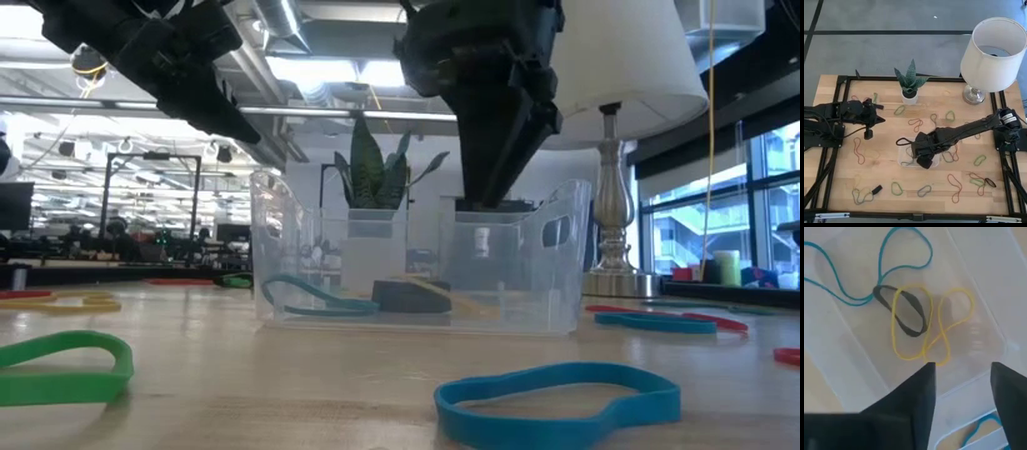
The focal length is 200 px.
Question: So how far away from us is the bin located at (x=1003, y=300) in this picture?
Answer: Approx. 173 mm

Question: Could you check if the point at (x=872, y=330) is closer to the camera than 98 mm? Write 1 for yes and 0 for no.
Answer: 0

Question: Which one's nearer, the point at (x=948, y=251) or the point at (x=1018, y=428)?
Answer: The point at (x=1018, y=428)

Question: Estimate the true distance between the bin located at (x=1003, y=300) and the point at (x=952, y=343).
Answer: Approx. 59 mm

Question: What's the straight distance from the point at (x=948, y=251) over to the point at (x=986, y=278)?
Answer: Approx. 40 mm

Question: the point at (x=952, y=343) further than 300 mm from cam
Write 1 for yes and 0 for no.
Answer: 0

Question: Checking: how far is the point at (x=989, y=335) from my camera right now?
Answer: Approx. 179 mm

